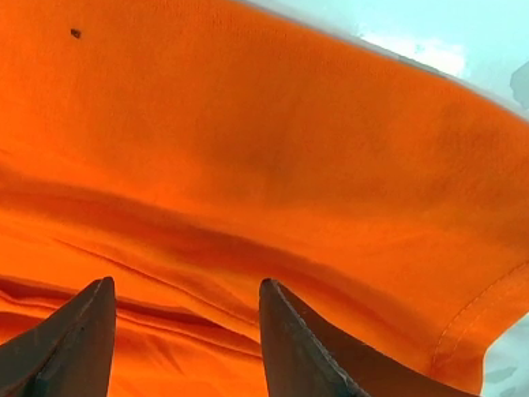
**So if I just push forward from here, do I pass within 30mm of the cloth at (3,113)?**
No

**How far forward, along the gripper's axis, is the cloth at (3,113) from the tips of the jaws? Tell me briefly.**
Roughly 49mm ahead of the tips.

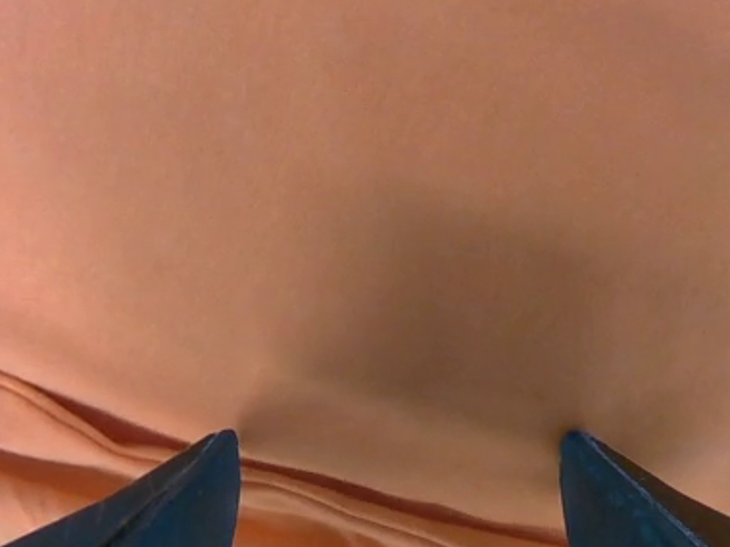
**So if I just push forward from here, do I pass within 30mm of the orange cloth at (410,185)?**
No

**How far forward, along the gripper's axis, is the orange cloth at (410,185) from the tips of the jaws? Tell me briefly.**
Roughly 17mm ahead of the tips.

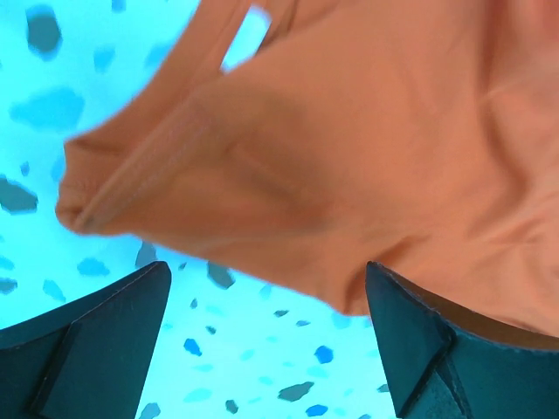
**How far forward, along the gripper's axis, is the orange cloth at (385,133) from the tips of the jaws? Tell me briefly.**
Roughly 71mm ahead of the tips.

